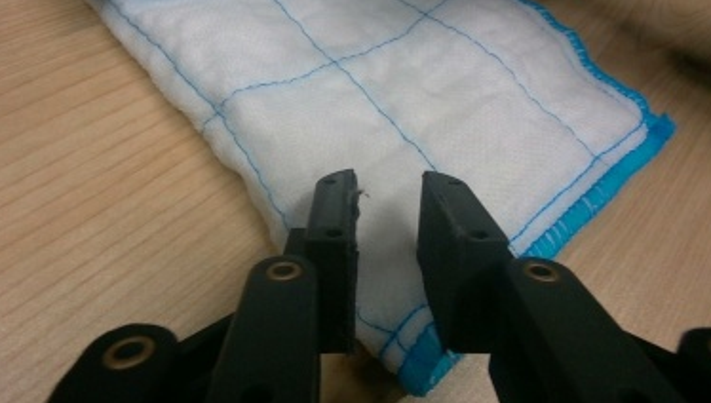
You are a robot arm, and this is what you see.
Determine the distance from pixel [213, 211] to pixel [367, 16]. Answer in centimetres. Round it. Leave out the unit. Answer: 10
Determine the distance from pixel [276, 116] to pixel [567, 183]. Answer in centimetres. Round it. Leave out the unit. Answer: 10
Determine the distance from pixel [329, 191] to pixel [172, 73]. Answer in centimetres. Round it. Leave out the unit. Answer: 8
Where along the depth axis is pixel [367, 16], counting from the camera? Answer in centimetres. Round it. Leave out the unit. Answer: 16
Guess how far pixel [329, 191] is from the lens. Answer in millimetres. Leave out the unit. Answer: 89
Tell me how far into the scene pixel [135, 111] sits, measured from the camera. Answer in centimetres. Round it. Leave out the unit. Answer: 13
